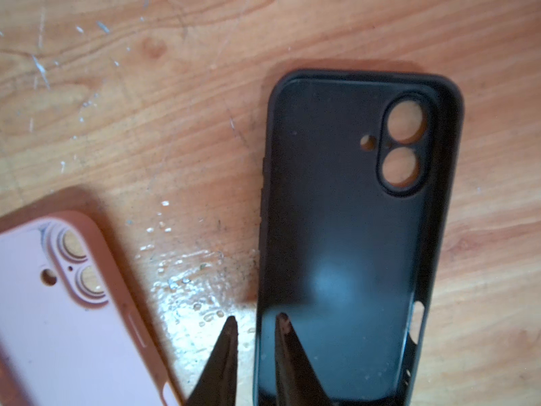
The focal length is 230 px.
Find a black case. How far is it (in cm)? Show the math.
Location: (343, 229)
Edge pixels: (259, 235), (441, 244)
Apparent span = sqrt((441 - 259)^2 + (244 - 235)^2) = 182 px
Real span ≈ 8.2 cm
Distance from the camera = focal length * real span / apparent span = 230 * 8.2 / 182 = 10.4 cm
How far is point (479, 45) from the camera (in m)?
0.095
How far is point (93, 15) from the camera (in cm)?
9.1
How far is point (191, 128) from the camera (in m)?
0.098
